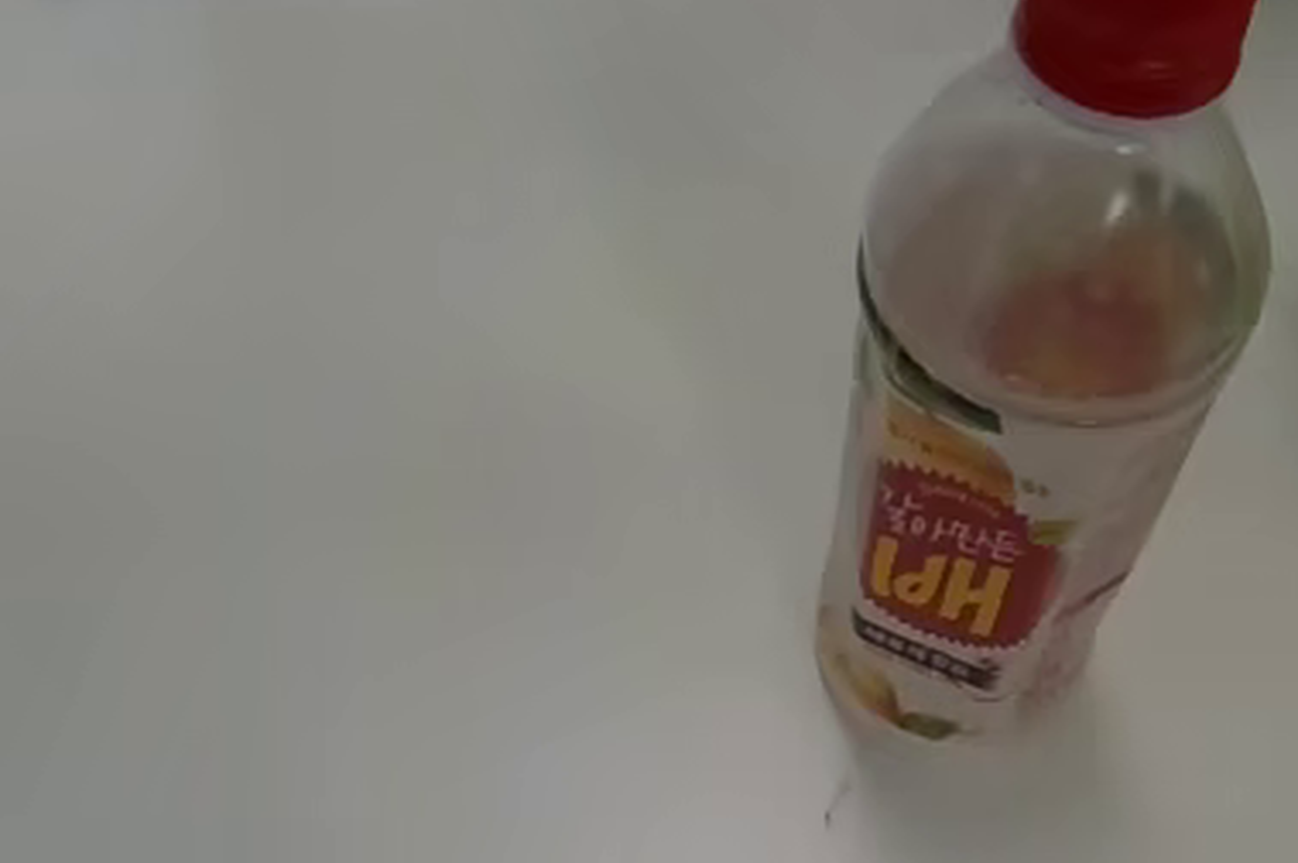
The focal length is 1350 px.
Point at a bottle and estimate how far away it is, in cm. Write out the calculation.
Position in the image: (1046, 292)
Edges: (872, 202), (1225, 378)
Span in pixels = sqrt((1225 - 872)^2 + (378 - 202)^2) = 394 px
Actual span: about 6.3 cm
Depth = focal length * actual span / span in pixels = 1350 * 6.3 / 394 = 21.6 cm
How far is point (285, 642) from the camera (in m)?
0.330
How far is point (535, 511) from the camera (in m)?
0.355
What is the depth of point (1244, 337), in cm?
21.2
